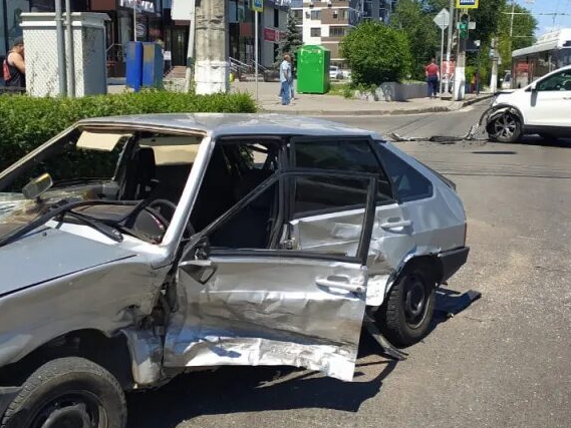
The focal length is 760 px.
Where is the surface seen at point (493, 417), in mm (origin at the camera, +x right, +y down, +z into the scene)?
(1088, 1065, 3947)

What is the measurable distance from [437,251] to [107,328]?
2620mm

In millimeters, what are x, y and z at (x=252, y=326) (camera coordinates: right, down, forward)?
(-162, 551, 3727)

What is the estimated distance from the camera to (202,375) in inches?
175

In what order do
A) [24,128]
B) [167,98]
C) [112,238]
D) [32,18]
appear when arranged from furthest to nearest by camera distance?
[32,18], [167,98], [24,128], [112,238]

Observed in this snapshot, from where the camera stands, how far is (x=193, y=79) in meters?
12.7

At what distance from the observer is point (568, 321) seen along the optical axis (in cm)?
546

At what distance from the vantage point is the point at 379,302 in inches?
182

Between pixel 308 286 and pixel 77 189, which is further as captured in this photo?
pixel 77 189

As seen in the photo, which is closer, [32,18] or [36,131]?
[36,131]

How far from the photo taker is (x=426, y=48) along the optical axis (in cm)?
5213

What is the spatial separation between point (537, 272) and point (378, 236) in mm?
2809

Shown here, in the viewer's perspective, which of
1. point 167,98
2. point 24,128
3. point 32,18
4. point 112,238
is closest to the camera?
point 112,238

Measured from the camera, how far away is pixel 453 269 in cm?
538

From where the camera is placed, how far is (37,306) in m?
2.95

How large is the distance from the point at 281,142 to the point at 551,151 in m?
13.0

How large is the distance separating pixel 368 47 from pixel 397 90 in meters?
2.48

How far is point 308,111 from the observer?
85.0 feet

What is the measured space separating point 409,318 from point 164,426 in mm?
1878

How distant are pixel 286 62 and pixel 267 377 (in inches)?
919

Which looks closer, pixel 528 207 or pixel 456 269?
pixel 456 269

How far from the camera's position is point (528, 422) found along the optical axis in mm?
3883

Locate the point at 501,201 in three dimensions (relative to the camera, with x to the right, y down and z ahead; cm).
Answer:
(294, -17, 1021)
